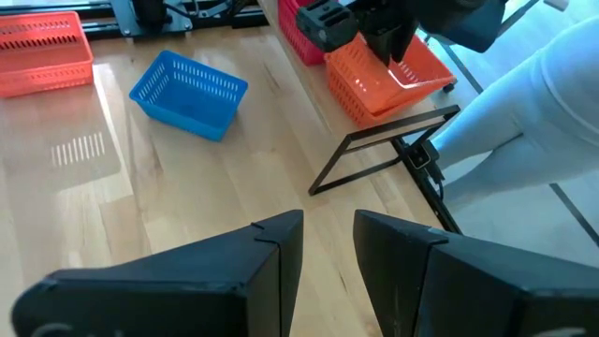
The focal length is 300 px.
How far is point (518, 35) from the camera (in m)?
2.08
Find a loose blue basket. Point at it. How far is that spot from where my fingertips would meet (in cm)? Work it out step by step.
Where the fingertips would meet: pixel (330, 226), depth ≈ 11.0 cm
Loose blue basket: pixel (188, 92), depth ≈ 55.7 cm
Forward = object depth - fingertip depth = 55.7 - 11.0 = 44.7 cm
Right of the fingertips ≈ -21.9 cm
Down from the fingertips ≈ -16.9 cm
Straight-line distance = √(forward² + right² + down²) = √(44.7² + (-21.9)² + (-16.9)²) = 52.6 cm
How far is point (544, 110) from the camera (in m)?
0.68
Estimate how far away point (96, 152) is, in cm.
47.0
